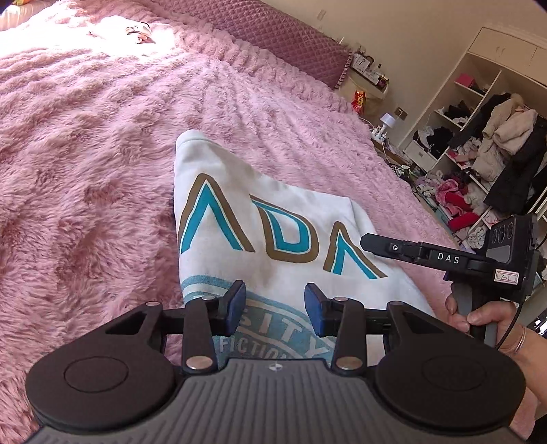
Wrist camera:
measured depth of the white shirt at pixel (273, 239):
217 mm
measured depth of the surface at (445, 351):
53 mm
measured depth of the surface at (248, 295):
167 mm
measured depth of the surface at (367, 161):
847 mm
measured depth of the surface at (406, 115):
2283 mm
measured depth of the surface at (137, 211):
186 mm
